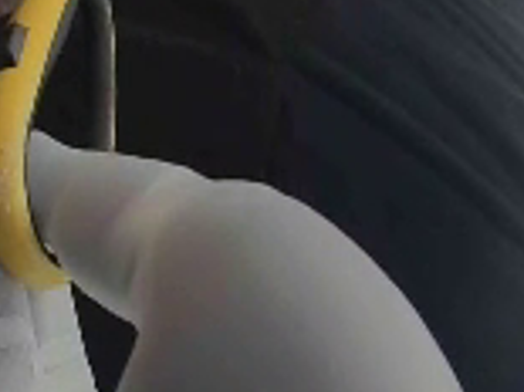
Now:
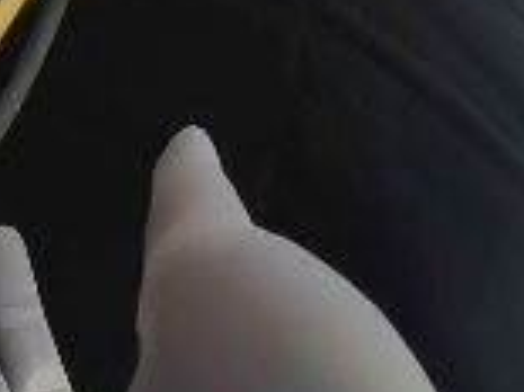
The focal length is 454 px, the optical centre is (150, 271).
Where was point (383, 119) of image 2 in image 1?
[362, 169]
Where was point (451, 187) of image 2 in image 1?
[432, 233]
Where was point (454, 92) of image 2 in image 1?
[433, 139]
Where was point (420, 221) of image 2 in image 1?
[402, 269]
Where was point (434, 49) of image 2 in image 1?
[412, 96]
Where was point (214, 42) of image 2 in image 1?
[192, 94]
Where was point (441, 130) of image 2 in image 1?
[420, 177]
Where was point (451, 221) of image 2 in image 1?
[433, 267]
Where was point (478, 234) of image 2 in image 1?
[460, 280]
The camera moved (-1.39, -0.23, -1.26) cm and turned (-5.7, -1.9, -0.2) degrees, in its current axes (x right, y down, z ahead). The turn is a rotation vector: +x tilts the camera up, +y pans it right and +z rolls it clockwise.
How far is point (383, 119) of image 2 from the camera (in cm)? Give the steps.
In image 1: (362, 169)
Lens distortion: too large to triangulate
Estimated depth ~ 81.6 cm
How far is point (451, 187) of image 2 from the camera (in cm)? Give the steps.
In image 1: (432, 233)
Lens distortion: too large to triangulate
Estimated depth ~ 80.2 cm
